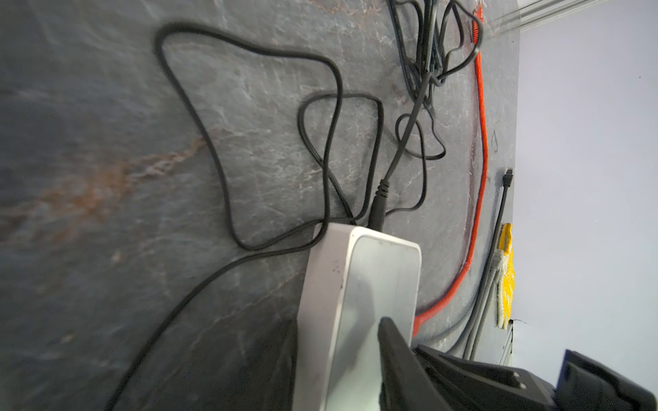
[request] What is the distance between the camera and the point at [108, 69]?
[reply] It's about 6 cm away.
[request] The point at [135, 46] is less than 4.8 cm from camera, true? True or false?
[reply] False.
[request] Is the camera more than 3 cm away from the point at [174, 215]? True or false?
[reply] True.
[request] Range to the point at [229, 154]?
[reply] That's 8 cm.
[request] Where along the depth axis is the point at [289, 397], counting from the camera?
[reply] 8 cm.
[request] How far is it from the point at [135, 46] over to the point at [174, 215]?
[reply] Roughly 4 cm in a straight line.
